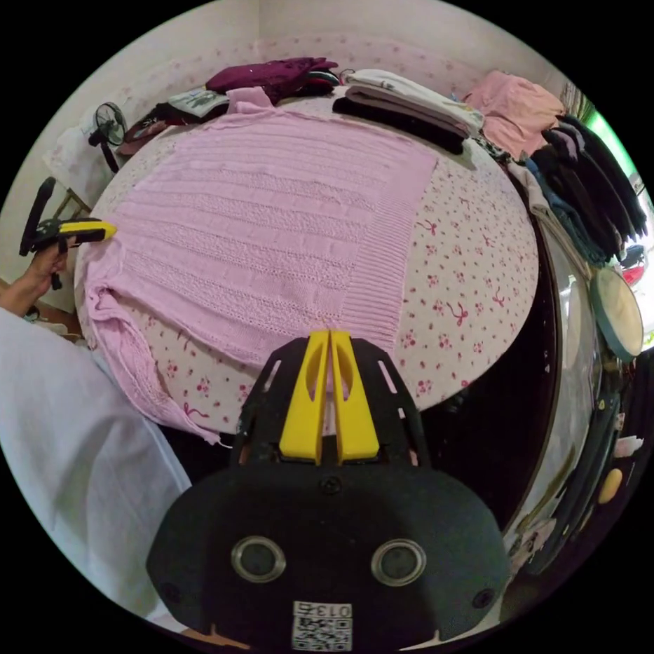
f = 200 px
Question: Can you tell how far the spot at pixel (246, 261) is from the camera? Use mm.
Answer: 211

Question: How long would a straight line from the spot at pixel (246, 261) to the spot at pixel (462, 294) be? Use mm.
Answer: 276

Question: If you measured from the camera, would the spot at pixel (489, 275) or the spot at pixel (180, 315) be closer?
Answer: spot at pixel (180, 315)

